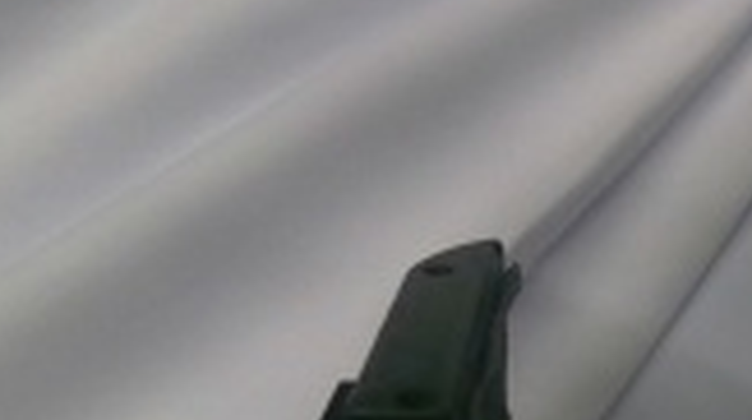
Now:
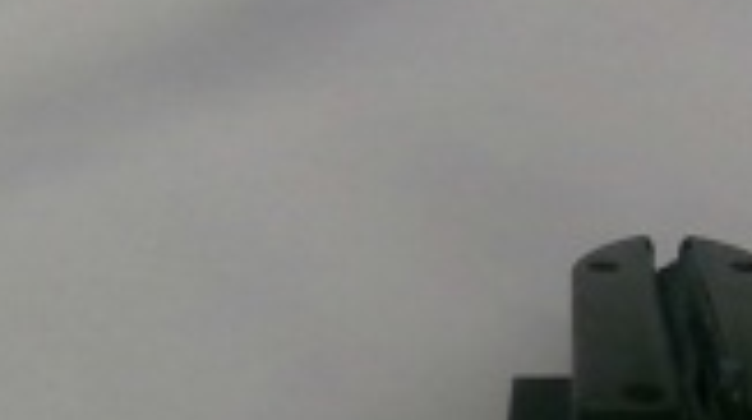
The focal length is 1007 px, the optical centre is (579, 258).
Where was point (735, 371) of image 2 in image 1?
on the gripper
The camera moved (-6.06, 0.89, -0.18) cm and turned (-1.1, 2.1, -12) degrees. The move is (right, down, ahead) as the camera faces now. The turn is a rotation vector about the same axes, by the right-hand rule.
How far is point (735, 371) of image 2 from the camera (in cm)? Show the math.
Same point in image 1: it moves with the camera, so can't triangulate
Estimated depth ≈ 7.9 cm
